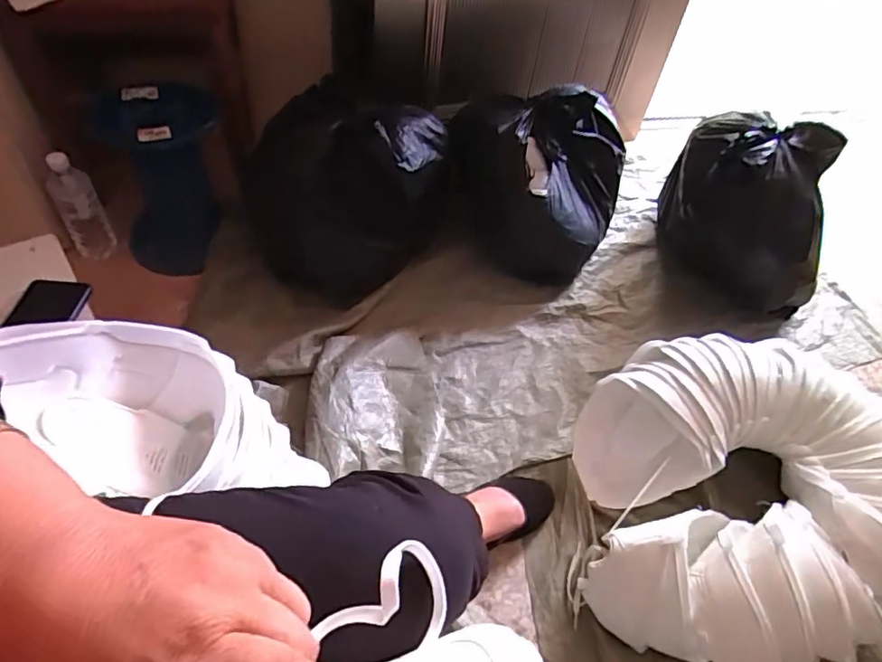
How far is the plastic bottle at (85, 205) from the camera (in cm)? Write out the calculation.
Opposite edges: (51, 152), (105, 258)
Actual size ~ 20.8 cm
Size in the image = sqrt((105 - 51)**2 + (258 - 152)**2) = 119 px
Focal length ~ 560 px
Depth = focal length * actual size / size in the image = 560 * 20.8 / 119 = 97.9 cm
